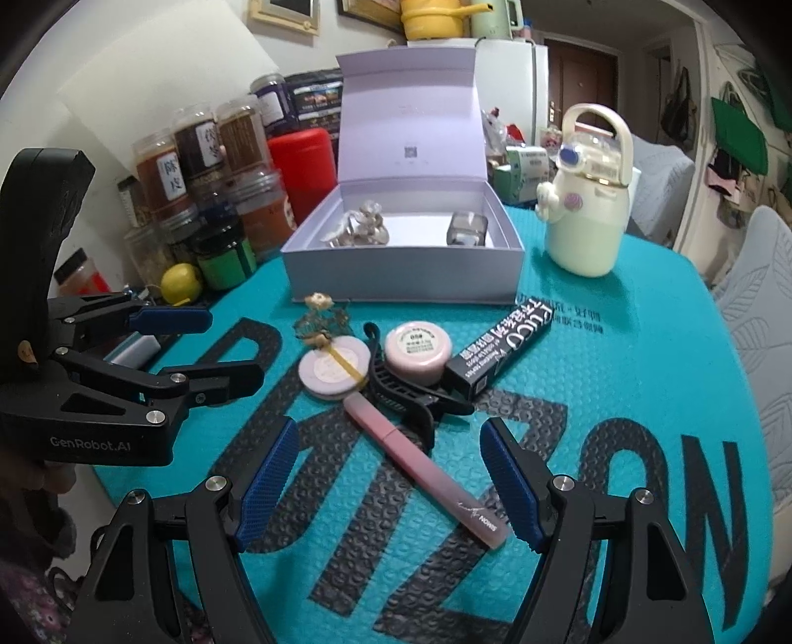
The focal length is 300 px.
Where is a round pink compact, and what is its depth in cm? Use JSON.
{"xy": [416, 347], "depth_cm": 21.0}
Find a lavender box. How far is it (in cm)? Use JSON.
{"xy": [411, 150], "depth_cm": 38.8}
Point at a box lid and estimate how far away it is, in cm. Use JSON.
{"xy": [411, 115], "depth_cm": 37.7}
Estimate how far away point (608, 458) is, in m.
0.152
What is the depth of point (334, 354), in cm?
22.5
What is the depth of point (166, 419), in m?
0.077
